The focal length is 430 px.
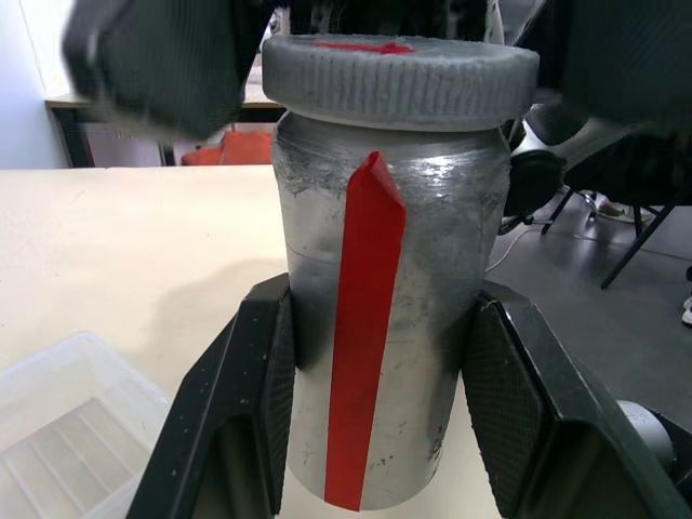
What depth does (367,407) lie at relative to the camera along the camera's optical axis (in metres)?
0.084

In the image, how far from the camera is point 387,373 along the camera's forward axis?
81 mm

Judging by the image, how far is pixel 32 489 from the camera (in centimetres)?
24.0

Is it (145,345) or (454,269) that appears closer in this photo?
(454,269)

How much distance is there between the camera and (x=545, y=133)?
12.05 inches

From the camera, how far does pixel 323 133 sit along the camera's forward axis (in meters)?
0.066

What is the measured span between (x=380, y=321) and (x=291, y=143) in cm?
3.4

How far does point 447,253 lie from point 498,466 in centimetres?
3.7

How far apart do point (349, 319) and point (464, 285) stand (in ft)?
0.070

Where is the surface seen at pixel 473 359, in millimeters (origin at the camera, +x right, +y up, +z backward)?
(26, -20, -85)

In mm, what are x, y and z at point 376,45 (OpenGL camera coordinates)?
(5, 33, -64)

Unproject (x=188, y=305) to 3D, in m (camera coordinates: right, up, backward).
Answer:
(-0.145, -0.042, -0.394)

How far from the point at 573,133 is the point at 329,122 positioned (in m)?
0.304

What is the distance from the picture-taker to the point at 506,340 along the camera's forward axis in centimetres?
6.9

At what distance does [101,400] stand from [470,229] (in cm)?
30.8

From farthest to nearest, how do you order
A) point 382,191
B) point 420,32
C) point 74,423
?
point 74,423, point 420,32, point 382,191

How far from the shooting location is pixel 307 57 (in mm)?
60

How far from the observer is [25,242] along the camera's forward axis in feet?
1.602

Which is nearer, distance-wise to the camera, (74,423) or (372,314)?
(372,314)

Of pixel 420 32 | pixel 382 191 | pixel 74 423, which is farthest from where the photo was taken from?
pixel 74 423

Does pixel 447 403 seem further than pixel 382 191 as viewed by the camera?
Yes

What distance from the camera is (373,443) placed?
8.9cm
